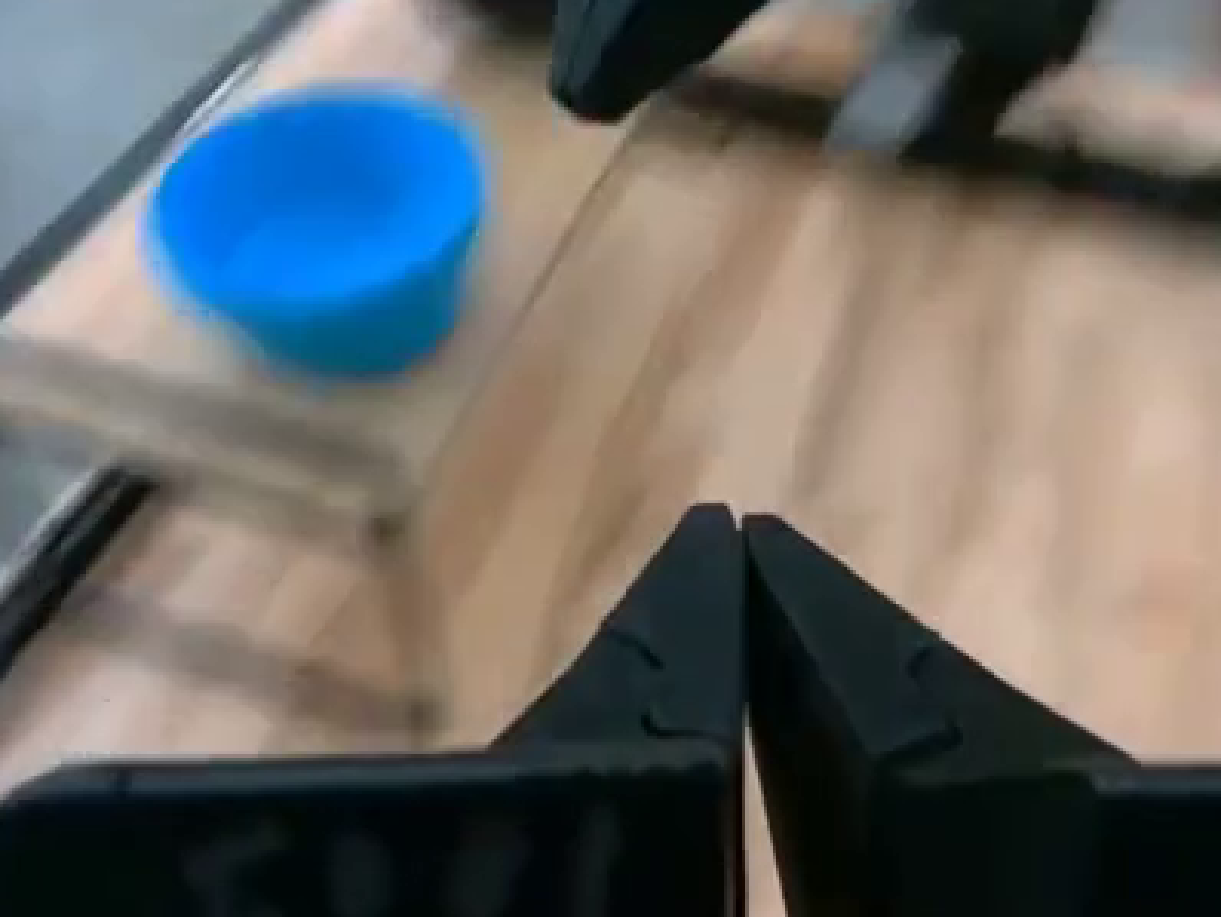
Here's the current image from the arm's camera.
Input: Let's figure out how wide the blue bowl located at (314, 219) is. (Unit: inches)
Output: Around 4.7 inches across.
